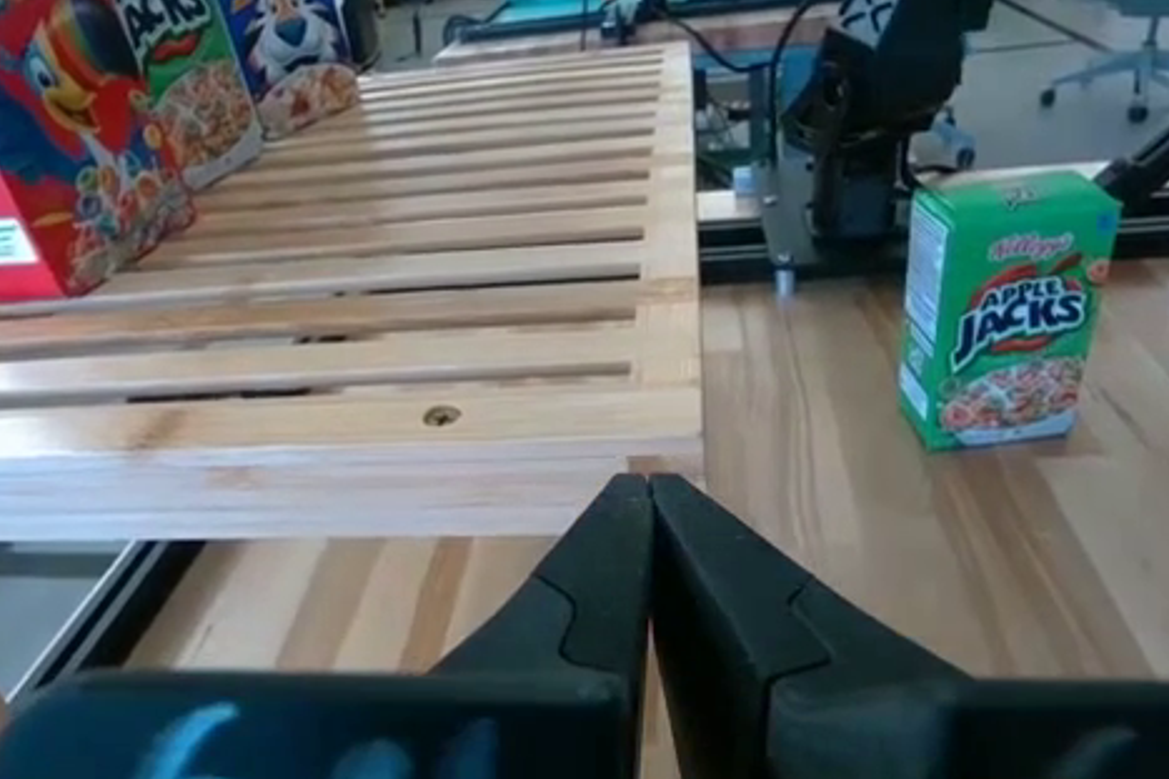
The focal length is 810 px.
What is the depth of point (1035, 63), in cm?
380.9
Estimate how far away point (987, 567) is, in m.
0.335
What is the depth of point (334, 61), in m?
0.429
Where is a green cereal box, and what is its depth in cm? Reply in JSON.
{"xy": [1012, 239], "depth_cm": 34.5}
